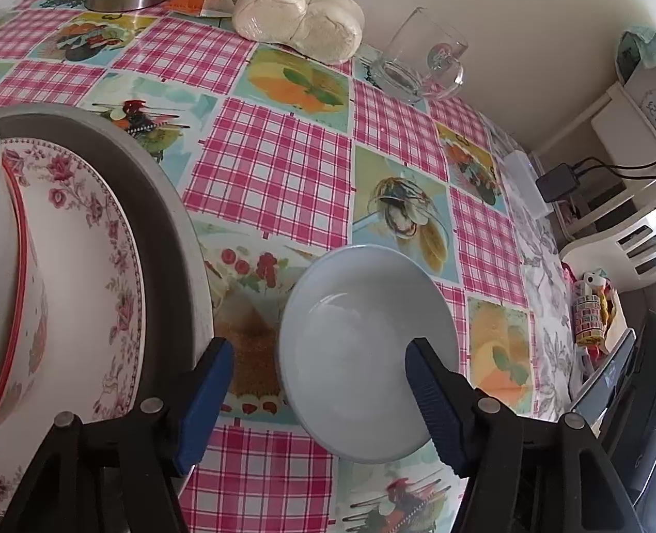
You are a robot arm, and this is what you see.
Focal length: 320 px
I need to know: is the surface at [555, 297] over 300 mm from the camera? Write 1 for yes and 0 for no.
1

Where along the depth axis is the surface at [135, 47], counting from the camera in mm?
215 mm.

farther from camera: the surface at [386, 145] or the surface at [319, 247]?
The surface at [386, 145].

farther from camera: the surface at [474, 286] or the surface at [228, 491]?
The surface at [474, 286].

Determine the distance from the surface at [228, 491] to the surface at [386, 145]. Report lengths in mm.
319 mm.

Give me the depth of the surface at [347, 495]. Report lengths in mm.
163 mm.

